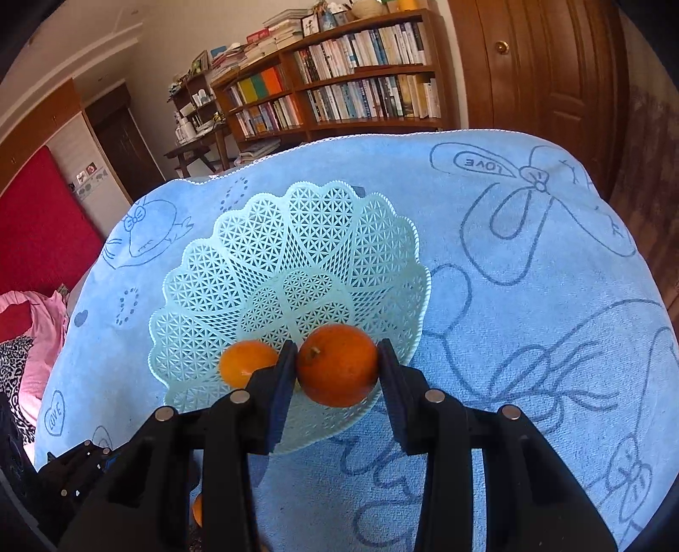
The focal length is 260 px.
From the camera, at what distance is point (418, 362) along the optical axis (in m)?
0.161

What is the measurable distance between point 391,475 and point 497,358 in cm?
10.2

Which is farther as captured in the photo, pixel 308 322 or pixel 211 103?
pixel 211 103

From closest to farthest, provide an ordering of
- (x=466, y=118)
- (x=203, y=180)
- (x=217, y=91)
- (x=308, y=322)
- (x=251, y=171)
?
1. (x=308, y=322)
2. (x=251, y=171)
3. (x=203, y=180)
4. (x=466, y=118)
5. (x=217, y=91)

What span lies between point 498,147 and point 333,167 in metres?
0.249

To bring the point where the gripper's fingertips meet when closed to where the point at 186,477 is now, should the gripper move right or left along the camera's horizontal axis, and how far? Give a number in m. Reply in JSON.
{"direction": "left", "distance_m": 0.045}

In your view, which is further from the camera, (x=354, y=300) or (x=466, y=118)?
(x=466, y=118)

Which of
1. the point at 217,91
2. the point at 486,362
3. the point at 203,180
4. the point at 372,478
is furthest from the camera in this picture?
the point at 217,91

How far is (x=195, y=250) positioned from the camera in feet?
0.734

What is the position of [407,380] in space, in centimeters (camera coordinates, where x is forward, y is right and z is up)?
(8.6, 2.5, -3.5)

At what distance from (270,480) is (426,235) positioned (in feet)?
0.776

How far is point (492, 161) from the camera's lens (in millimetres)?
279

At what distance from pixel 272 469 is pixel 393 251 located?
0.174m

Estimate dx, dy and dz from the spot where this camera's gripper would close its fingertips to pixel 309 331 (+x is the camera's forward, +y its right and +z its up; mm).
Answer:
(69, -23, -3)

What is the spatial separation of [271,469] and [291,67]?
1614 mm

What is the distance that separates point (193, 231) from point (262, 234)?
0.700ft

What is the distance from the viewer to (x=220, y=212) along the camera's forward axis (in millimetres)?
386

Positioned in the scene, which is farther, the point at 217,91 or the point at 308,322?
the point at 217,91

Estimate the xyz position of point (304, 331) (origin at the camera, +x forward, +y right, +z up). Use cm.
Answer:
(20.0, -2.6, -4.0)

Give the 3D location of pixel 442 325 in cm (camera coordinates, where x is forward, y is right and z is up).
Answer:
(17.2, 7.4, -3.2)

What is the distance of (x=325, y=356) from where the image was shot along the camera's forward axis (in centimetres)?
10.2

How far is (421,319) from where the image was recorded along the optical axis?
0.409 ft

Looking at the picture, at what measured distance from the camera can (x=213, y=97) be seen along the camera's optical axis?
1.722m

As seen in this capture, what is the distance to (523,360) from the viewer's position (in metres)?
0.137

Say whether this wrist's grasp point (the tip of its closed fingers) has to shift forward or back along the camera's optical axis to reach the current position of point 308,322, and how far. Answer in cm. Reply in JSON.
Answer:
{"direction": "forward", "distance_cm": 7.5}

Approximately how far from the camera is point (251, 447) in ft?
0.203

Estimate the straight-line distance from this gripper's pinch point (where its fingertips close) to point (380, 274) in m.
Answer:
0.081
